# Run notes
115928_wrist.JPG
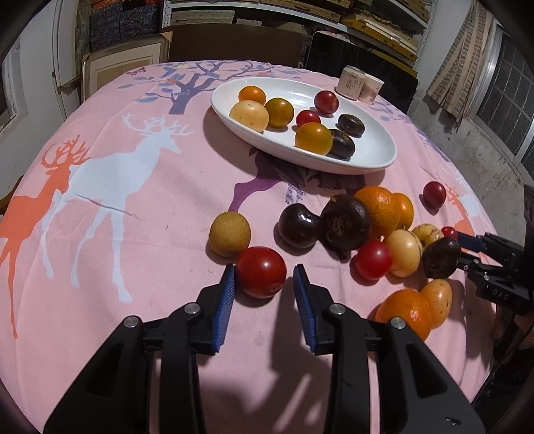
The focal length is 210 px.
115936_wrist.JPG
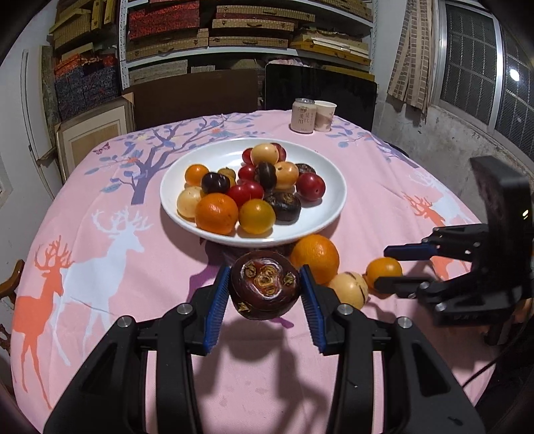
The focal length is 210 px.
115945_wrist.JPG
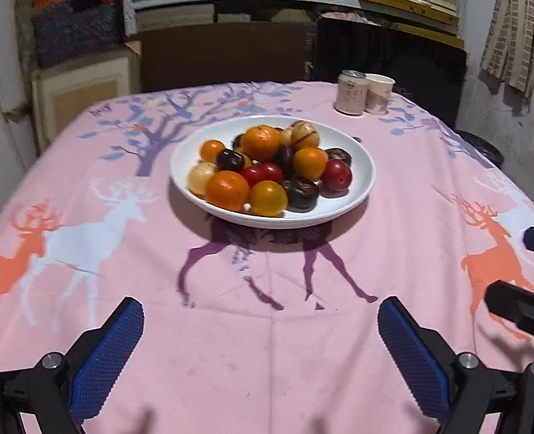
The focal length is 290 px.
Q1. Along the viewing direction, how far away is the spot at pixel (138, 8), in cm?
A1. approx. 104.1 cm

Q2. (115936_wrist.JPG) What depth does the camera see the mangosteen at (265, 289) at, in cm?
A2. approx. 10.2 cm

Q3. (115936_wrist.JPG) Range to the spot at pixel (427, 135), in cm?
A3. approx. 108.0 cm

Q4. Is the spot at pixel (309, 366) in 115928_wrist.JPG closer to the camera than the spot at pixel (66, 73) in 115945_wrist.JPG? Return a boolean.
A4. true

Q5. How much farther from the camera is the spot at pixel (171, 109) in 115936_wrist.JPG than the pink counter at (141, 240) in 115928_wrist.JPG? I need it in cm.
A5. 94.7 cm

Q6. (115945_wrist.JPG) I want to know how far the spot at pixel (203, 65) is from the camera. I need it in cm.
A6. approx. 125.0 cm

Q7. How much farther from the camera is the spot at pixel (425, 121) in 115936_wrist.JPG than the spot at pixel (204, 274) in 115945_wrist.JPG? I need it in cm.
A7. 79.0 cm

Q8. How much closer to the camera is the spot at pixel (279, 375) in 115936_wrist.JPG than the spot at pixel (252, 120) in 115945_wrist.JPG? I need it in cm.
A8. 31.9 cm

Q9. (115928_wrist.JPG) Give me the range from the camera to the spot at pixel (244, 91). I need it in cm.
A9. approx. 23.0 cm

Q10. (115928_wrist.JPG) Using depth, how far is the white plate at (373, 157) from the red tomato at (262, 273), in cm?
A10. approx. 21.9 cm

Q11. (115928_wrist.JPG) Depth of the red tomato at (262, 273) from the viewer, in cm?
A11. approx. 10.7 cm

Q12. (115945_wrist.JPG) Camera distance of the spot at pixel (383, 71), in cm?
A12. approx. 130.2 cm

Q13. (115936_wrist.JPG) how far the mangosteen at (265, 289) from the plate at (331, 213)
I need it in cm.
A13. approx. 15.2 cm

